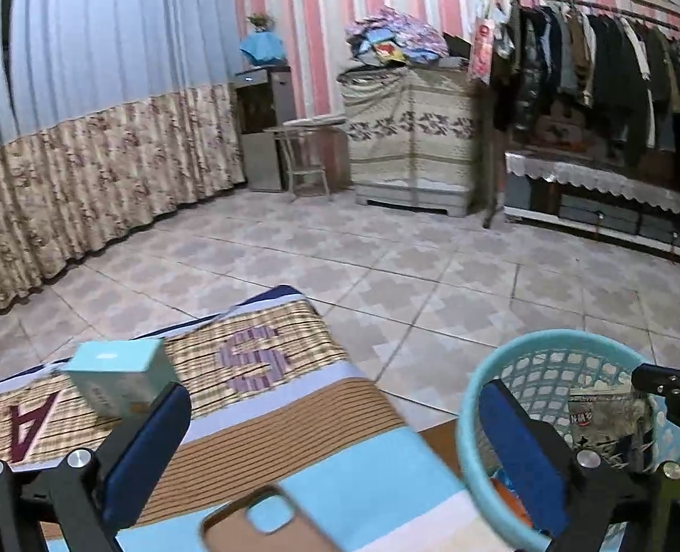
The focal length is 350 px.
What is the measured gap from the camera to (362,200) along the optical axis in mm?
2279

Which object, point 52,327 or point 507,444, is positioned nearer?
point 507,444

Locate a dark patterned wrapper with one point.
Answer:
(610, 426)

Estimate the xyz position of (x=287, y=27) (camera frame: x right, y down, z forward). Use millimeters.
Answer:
(-416, -2037, 2338)

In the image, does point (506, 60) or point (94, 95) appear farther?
point (94, 95)

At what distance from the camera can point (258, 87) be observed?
244.6 centimetres

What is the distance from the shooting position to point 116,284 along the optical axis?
1631 mm

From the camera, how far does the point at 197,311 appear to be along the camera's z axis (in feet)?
4.418

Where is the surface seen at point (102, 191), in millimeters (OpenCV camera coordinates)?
(-1631, -596, 1982)

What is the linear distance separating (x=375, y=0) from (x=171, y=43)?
154.6cm

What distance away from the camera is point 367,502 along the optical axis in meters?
0.216

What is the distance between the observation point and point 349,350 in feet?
3.547

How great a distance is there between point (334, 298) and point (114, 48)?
7.536ft

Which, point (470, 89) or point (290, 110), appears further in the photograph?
point (290, 110)

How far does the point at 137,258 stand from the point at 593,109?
8.870 feet

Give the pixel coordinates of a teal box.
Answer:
[122,375]

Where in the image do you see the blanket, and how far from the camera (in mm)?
[276,438], 275 mm

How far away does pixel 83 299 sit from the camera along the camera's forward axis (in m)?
1.511

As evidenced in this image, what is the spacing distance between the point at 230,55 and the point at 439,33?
5.732 ft

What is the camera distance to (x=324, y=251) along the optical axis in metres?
1.725
